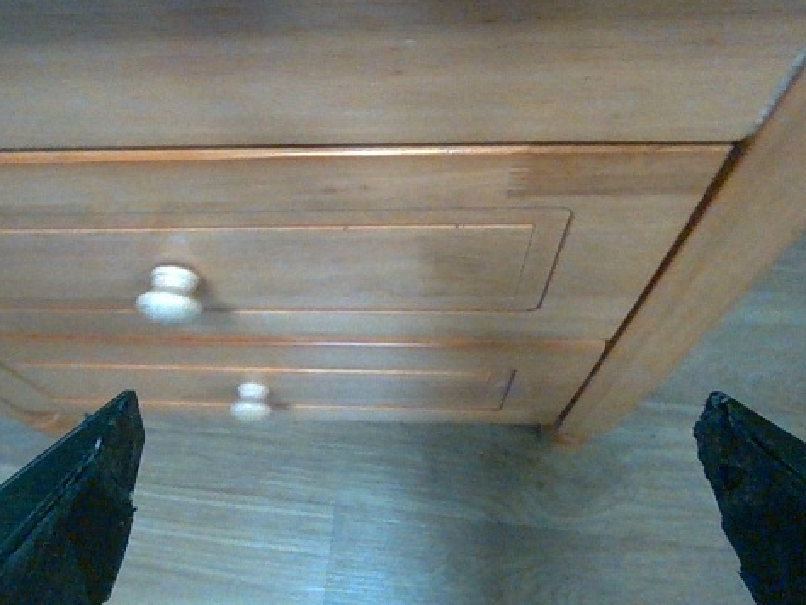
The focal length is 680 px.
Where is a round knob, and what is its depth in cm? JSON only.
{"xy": [170, 305], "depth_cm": 25.1}
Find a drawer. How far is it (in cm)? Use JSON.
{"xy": [526, 384], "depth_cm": 37.2}
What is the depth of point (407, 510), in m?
0.534
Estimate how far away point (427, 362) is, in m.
0.342
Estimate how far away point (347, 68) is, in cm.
15.7
